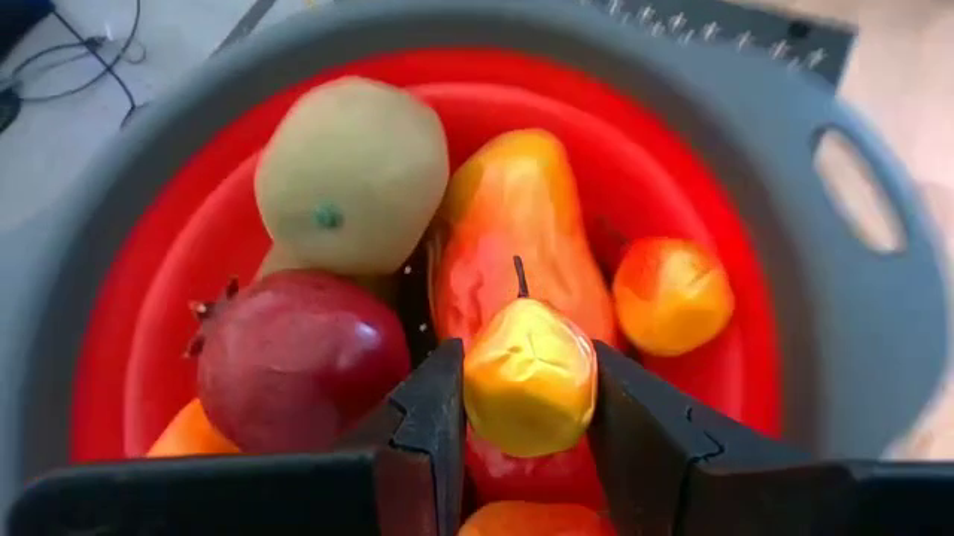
Question: To group a napkin with the red collapsible bowl at [134, 322], which side of the photo, right or left, should it be placed on?
Answer: left

Question: After a top-bottom mirror of this image, would the part of the red collapsible bowl at [134, 322] sit in the left or right half?
Answer: left

